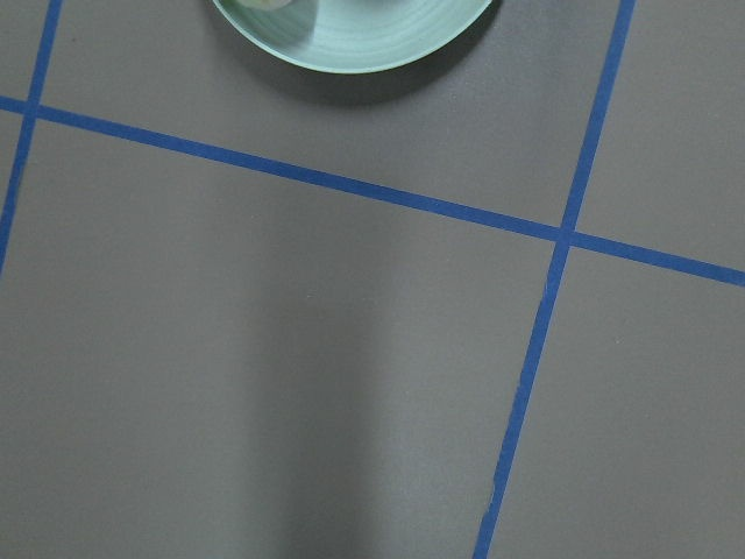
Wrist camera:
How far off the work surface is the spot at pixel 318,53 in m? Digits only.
0.018

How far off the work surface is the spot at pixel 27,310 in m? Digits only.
0.000

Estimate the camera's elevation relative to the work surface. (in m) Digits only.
0.390

